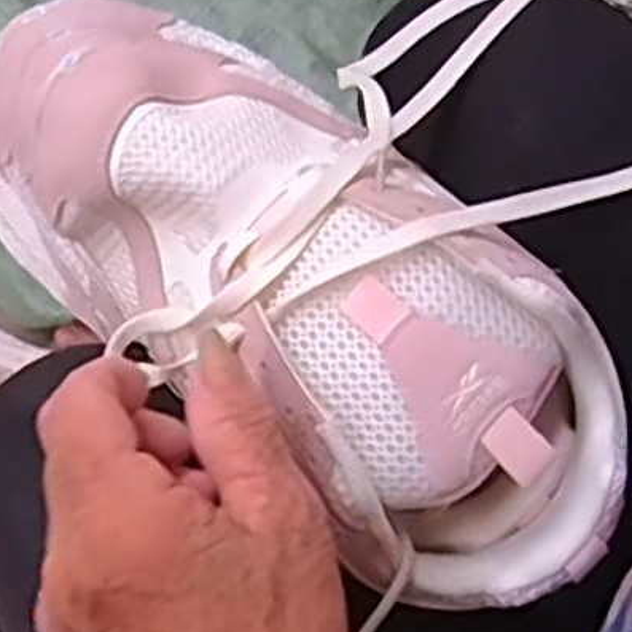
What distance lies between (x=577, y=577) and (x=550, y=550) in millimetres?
18

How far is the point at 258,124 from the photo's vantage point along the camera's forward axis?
37.0 cm

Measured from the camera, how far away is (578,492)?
13.62 inches

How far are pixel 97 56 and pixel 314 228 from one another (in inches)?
4.01

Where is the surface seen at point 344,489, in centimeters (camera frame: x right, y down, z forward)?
(1.0, 5.1, 32.7)

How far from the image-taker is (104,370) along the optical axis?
305 mm

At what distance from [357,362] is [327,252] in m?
0.037

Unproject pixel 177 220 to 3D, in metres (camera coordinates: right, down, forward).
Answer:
(-0.047, -0.034, 0.364)

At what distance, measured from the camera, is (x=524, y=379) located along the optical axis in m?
0.338

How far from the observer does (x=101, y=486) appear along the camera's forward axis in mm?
278

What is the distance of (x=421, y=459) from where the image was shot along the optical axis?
13.18 inches

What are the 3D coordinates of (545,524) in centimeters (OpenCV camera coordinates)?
(7.5, 6.7, 34.7)

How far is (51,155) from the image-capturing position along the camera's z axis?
14.13 inches

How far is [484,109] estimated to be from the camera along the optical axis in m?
0.389

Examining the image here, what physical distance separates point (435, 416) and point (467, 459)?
17mm

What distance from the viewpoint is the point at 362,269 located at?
0.342m
